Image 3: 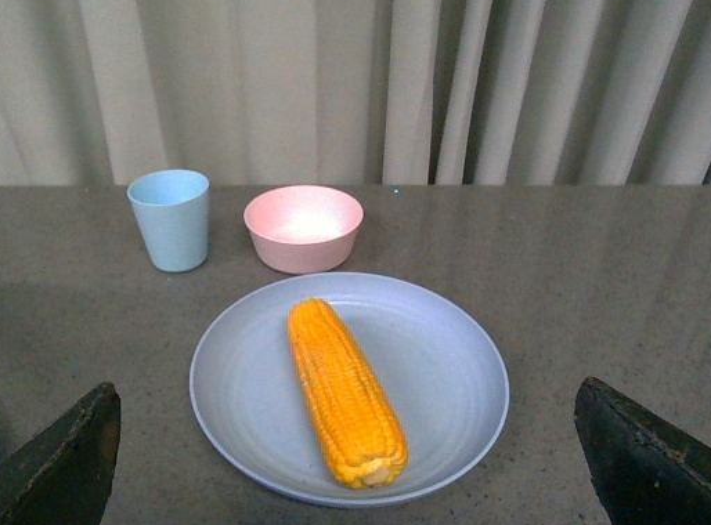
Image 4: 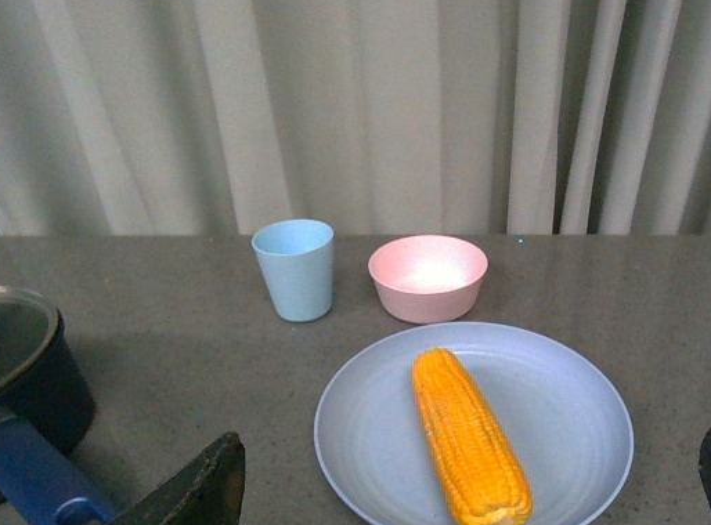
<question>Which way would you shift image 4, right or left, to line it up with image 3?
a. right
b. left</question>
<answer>b.</answer>
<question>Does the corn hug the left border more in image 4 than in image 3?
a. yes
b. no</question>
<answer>b.</answer>
